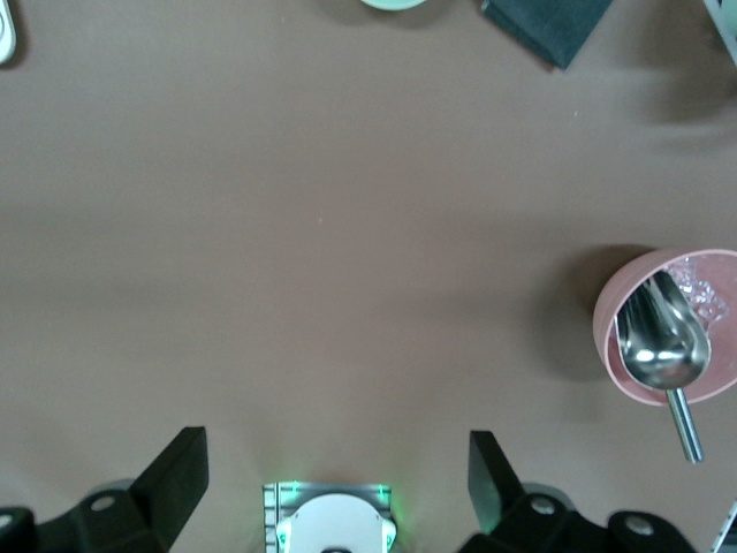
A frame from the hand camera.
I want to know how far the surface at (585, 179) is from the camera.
Roughly 52.4 centimeters
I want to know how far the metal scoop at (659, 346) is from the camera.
Roughly 54.5 centimeters
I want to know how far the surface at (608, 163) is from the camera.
Roughly 51.9 centimeters
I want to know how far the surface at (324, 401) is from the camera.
Roughly 62.3 centimeters
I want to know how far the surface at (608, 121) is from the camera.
Roughly 50.2 centimeters
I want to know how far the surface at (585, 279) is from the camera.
Roughly 57.1 centimeters
